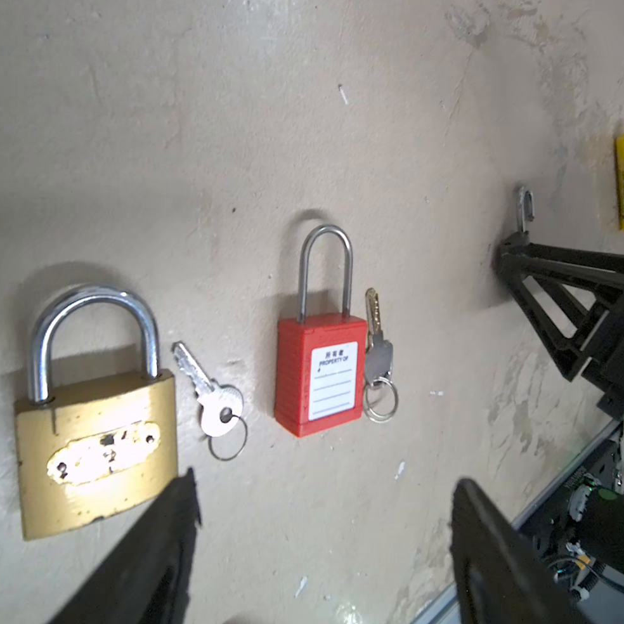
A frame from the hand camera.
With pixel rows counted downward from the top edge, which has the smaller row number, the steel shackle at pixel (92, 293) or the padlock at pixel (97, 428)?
the steel shackle
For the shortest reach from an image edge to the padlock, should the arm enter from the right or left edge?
left
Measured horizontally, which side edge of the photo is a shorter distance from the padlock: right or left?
left
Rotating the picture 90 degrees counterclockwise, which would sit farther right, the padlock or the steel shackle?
the padlock
